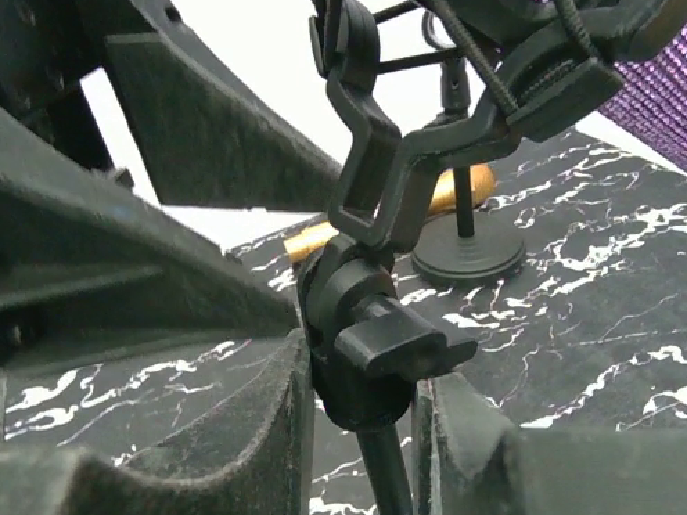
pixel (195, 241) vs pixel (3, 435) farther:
Pixel (3, 435).
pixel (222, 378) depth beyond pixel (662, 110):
38.5 cm.
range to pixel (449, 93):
49.2 cm.
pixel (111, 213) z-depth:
14.0 cm.
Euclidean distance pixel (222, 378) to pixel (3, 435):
17.6 cm.
